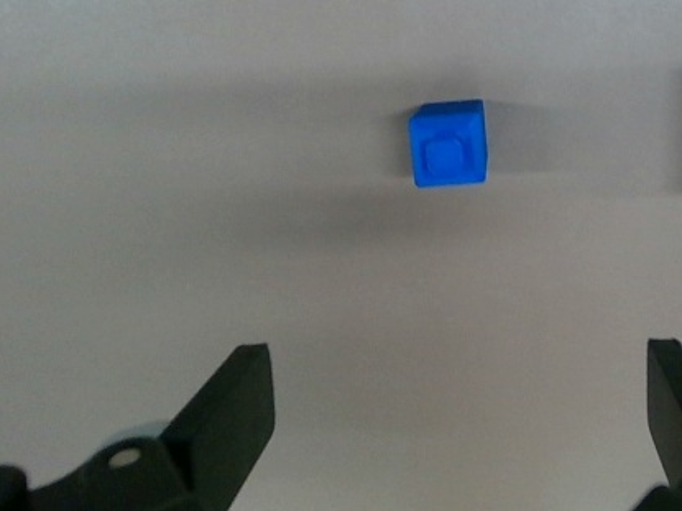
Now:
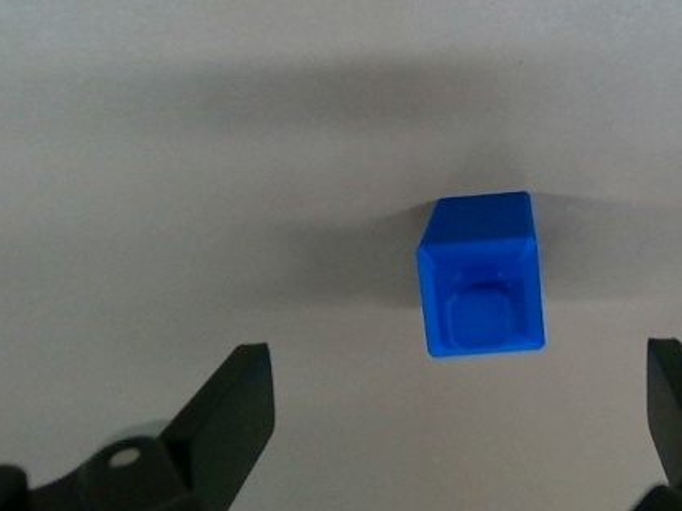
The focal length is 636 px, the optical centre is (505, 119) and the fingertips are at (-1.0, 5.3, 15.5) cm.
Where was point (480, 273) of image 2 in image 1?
[445, 133]
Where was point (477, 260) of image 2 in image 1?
[444, 127]
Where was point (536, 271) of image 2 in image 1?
[482, 135]
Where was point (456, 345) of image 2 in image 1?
[432, 178]
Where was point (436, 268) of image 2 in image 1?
[419, 130]
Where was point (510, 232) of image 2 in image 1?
[465, 110]
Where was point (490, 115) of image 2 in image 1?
[457, 48]
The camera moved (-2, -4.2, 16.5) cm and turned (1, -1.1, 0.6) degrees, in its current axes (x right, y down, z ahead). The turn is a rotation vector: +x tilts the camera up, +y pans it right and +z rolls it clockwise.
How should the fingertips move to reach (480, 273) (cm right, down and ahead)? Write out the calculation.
Match in image 1: (445, 133)
Lens distortion: small
With the camera's turn undone = (445, 133) rotated by (-1, 1.1, -0.6) degrees = (457, 145)
Parallax in y = 145 − 273 = -128 px
Pixels from centre = 145 − 119 = 26 px
Depth = (focal length × move down − pixels from centre × move ahead) ÷ parallax = (636 × (-4.2) − 26 × 16.5) ÷ (-128) = (-2671.2 − 429) ÷ (-128) = -3100.2 ÷ (-128) = 24.2 cm
Right of the camera = (x − centre x) × depth ÷ focal length = (480 − 505) × 24.2 ÷ 636 = -1.0 cm
Down from the camera = (y − centre y) × depth ÷ focal length = (273 − 119) × 24.2 ÷ 636 = 5.9 cm
From the fingertips = (right, down, depth) − fingertips = (-1.0, 5.9, 24.2) − (-1.0, 5.3, 15.5) = (0.0, 0.6, 8.7) cm
Between the fingers? no
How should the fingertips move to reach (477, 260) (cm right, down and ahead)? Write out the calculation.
Match in image 1: (444, 127)
Lens distortion: small
With the camera's turn undone = (444, 127) rotated by (-1, 1.1, -0.6) degrees = (456, 139)
Parallax in y = 139 − 260 = -121 px
Pixels from centre = 139 − 119 = 20 px
Depth = (focal length × move down − pixels from centre × move ahead) ÷ parallax = (636 × (-4.2) − 20 × 16.5) ÷ (-121) = (-2671.2 − 330) ÷ (-121) = -3001.2 ÷ (-121) = 24.8 cm
Right of the camera = (x − centre x) × depth ÷ focal length = (477 − 505) × 24.8 ÷ 636 = -1.1 cm
Down from the camera = (y − centre y) × depth ÷ focal length = (260 − 119) × 24.8 ÷ 636 = 5.5 cm
From the fingertips = (right, down, depth) − fingertips = (-1.1, 5.5, 24.8) − (-1.0, 5.3, 15.5) = (-0.1, 0.2, 9.3) cm
Between the fingers? no
